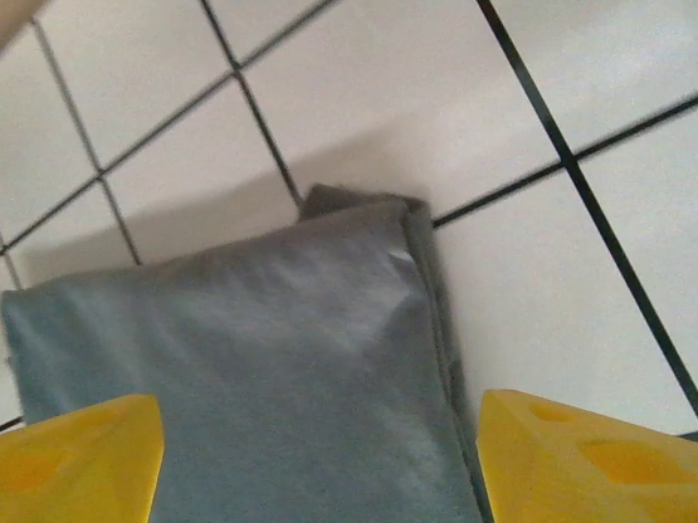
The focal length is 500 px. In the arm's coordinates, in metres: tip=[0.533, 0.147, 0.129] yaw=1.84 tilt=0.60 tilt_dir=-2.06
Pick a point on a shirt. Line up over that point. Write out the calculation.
Shirt: at (258, 368)
Going straight down, the gripper lands at: (431, 317)
Offset right in the picture ~ -0.073 m
Offset up in the picture ~ -0.029 m
Picture right, in the arm's axes = (cos(yaw), sin(yaw)) = (cos(1.84), sin(1.84)) = (-0.266, 0.964)
Picture up, in the arm's axes = (-sin(yaw), cos(yaw)) = (-0.964, -0.266)
Move = offset right * picture right + offset up * picture up = -0.073 * (-0.266, 0.964) + (-0.029) * (-0.964, -0.266) = (0.047, -0.063) m
Goal = tip + move = (0.533, 0.147) + (0.047, -0.063) = (0.580, 0.084) m
Length of the move = sqrt(0.047**2 + (-0.063)**2) = 0.079 m
Lined up before the move (within 0.02 m)? 0.079 >= 0.02, so no
